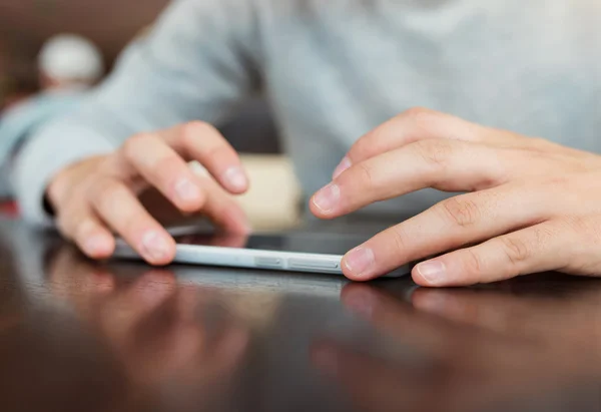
In this picture, how far from the camera is the white phone?
~40.0 centimeters.

Could you work out the distance between the white phone located at (263, 251) and the point at (158, 150)?
~10.1 centimeters.

how far away is the point at (526, 163) from the camera in this shot
~40.5 centimeters.

Compute the depth of the point at (158, 150) in camera coordinates.
~46.5 centimeters.

Compute the norm of the vector from the point at (424, 170) to the point at (526, 163).
~5.0 centimeters.

What's the distance from my viewpoint to the point at (226, 261)?
~40.8 centimeters.

How far into the scene is the point at (424, 170), counting from the camera?
~39.5 centimeters.

